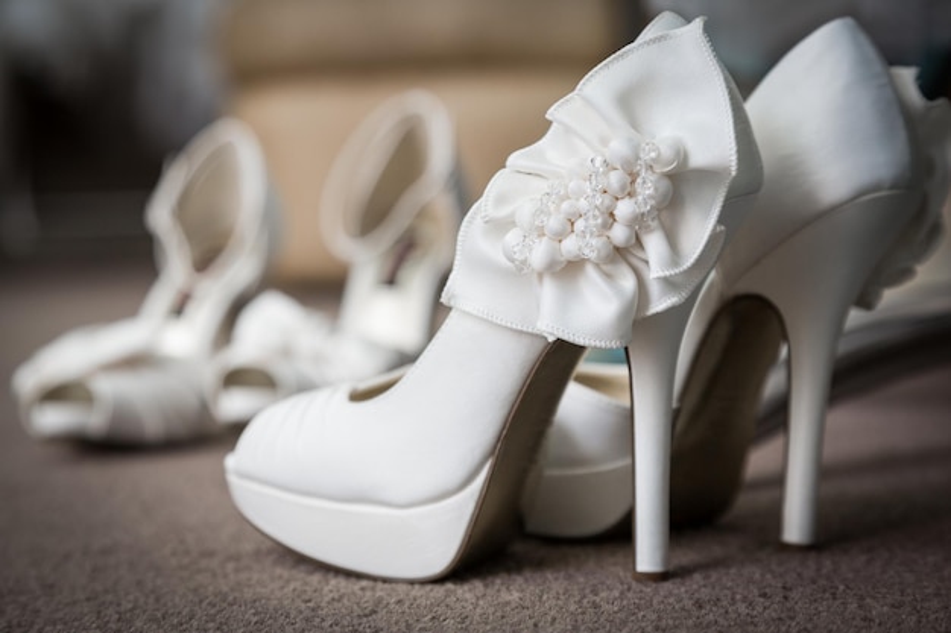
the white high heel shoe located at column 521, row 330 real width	8.5 centimetres
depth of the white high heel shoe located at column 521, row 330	51.5 centimetres
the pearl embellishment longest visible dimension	6.2 centimetres
